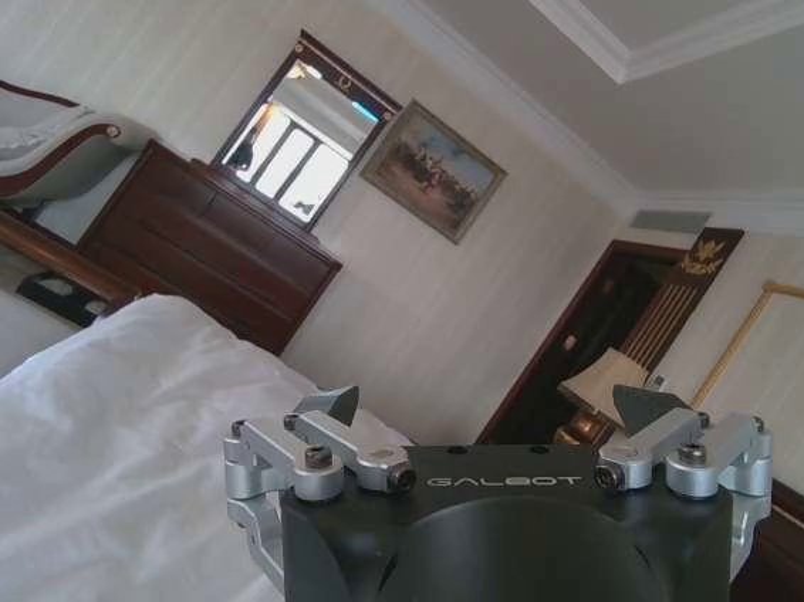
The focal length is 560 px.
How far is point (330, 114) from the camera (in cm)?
338.5
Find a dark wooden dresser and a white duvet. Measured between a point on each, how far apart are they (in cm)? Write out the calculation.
Dark wooden dresser: pixel (181, 232), depth ≈ 285.7 cm
White duvet: pixel (118, 416), depth ≈ 85.5 cm
Difference in the image plane ≈ 97.7 cm
Depth difference = 285.7 - 85.5 = 200.2 cm
Distance = √(difference in the image plane² + depth difference²) = √(97.7² + 200.2²) = 222.8 cm
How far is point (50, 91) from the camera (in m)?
2.999
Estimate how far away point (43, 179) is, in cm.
247.3
